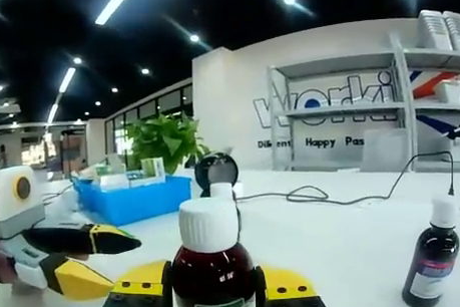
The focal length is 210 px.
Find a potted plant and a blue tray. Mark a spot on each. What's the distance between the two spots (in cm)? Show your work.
Potted plant: pixel (168, 137), depth ≈ 74.7 cm
Blue tray: pixel (122, 207), depth ≈ 40.3 cm
Offset in the image plane ≈ 18.4 cm
Depth offset = 74.7 − 40.3 = 34.4 cm
Straight-line distance = √(offset in the image plane² + depth offset²) = √(18.4² + 34.4²) = 39.0 cm
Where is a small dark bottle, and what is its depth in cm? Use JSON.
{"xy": [213, 283], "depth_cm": 8.6}
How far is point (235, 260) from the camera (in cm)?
9.3
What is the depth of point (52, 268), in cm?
10.4
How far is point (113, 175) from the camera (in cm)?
44.9
